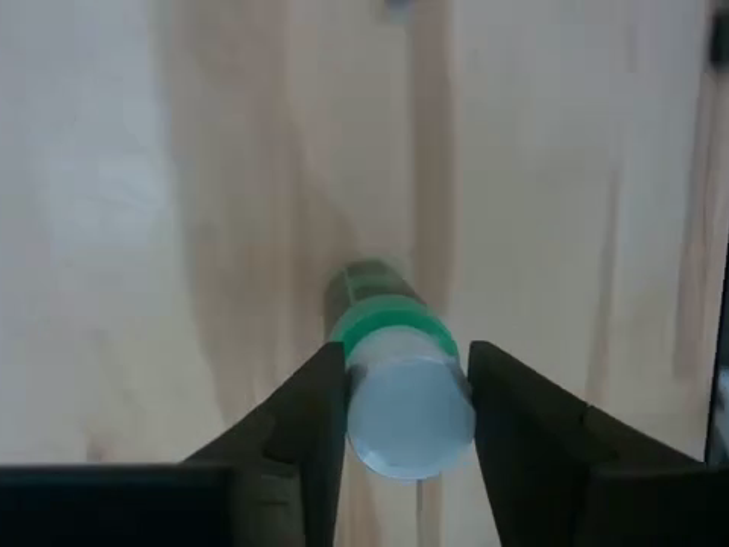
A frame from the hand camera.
Input: Okay, the green bottle at (394, 365) versus pixel (350, 139): which one's closer to the camera?
Output: green bottle at (394, 365)
Input: I'd like the distance from the camera to pixel (640, 310). (in cm)
Output: 22
Input: Not the pixel distance, the real one: how far is pixel (333, 480) from pixel (640, 310) (cm)?
Output: 20
Input: How far is it from the green bottle at (394, 365) over to pixel (470, 486) (cm)?
Output: 16
